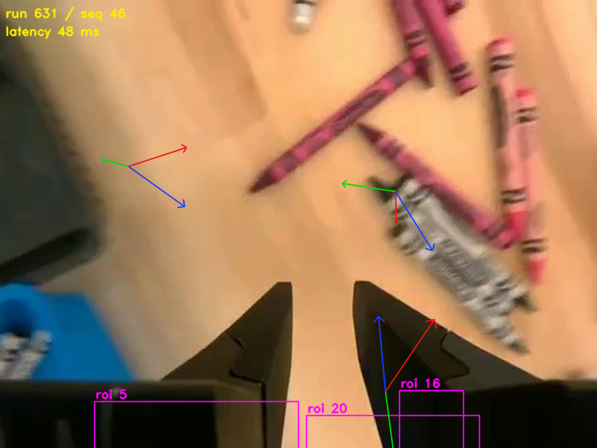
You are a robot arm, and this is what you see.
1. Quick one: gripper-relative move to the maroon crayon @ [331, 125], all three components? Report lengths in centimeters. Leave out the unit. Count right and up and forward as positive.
+0.8, +3.5, +8.7
